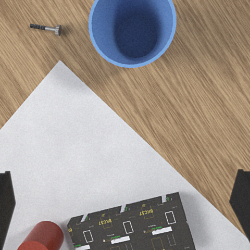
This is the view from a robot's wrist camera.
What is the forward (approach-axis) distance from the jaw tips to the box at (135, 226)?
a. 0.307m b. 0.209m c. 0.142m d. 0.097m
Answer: b. 0.209m
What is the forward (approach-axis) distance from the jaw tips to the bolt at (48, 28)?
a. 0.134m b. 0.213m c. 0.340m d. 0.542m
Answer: c. 0.340m
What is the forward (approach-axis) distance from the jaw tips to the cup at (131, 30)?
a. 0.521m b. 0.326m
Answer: b. 0.326m
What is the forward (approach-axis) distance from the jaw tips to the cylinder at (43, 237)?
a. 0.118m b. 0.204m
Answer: b. 0.204m
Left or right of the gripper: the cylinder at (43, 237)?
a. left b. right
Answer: a. left
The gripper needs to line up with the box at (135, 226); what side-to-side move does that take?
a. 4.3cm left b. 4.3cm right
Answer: b. 4.3cm right
